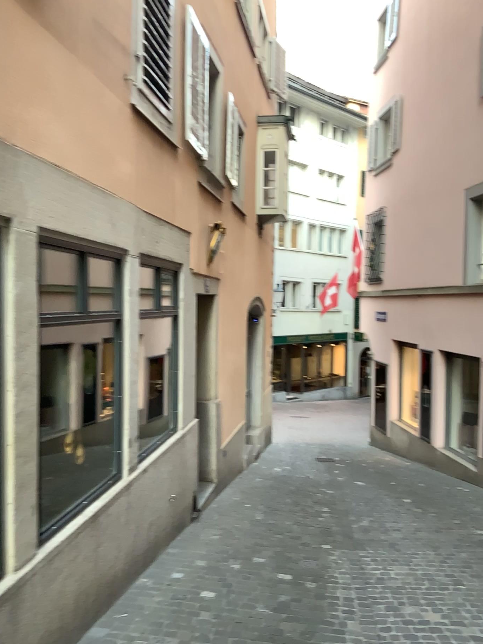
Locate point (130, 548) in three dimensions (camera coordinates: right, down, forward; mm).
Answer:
(-815, 1659, 4153)

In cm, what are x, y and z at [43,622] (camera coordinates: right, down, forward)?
(-102, 154, 291)

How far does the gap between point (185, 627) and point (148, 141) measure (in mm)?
3482

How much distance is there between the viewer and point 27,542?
9.16 ft

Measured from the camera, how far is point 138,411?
14.6ft

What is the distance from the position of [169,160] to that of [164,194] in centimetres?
35

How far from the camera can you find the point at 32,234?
2779 mm

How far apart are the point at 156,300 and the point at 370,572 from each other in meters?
2.81

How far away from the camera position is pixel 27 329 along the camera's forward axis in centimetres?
271

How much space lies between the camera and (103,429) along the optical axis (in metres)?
3.87

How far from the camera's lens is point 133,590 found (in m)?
4.05

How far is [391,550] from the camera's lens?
4984 mm

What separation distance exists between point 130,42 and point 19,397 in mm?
2719

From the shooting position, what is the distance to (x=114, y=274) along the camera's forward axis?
158 inches

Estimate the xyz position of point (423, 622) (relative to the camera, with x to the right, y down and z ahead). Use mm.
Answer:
(1208, 1996, 3755)

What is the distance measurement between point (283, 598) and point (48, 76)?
144 inches

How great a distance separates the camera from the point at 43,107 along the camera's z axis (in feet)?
9.41

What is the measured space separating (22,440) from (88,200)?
149 centimetres
